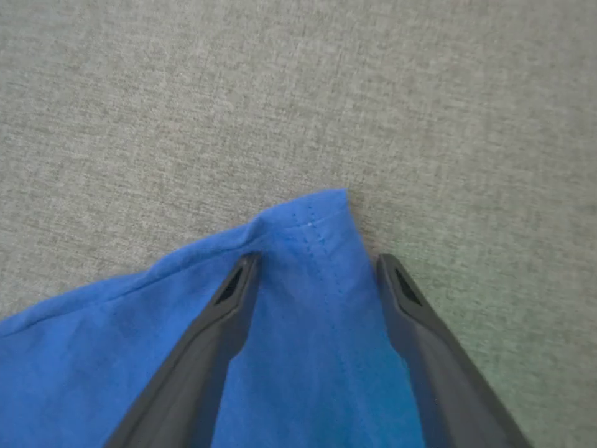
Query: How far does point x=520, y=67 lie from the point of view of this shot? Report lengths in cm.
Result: 11.1 centimeters.
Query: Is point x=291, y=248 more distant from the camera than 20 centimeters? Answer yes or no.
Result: No.
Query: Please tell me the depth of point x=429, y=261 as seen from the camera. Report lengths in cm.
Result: 10.2 centimeters.
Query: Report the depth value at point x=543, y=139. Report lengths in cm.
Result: 10.7 centimeters.
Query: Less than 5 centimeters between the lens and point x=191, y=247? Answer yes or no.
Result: No.
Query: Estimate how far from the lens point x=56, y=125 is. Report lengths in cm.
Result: 11.6 centimeters.
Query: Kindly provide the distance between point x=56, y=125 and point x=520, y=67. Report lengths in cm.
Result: 17.7 centimeters.
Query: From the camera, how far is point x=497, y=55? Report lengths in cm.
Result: 11.3 centimeters.
